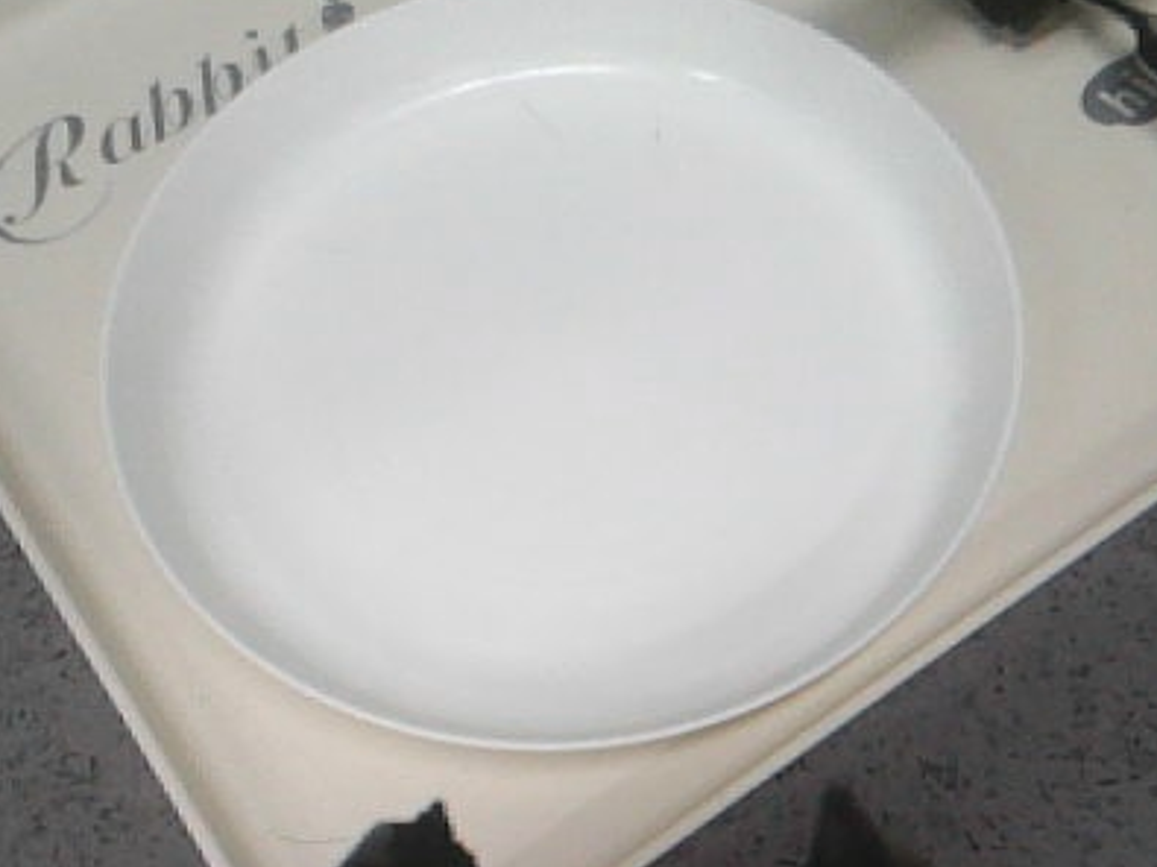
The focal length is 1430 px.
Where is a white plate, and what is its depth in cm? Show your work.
Position in the image: (563, 347)
Edge pixels: (106, 360), (1017, 360)
Size in pixels = 1017 - 106 = 911 px
Real size ≈ 18.4 cm
Distance = focal length × real size / size in pixels = 1430 × 18.4 / 911 = 28.9 cm
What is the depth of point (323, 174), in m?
0.33
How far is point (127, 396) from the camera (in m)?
0.29
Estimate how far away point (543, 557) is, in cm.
28.9
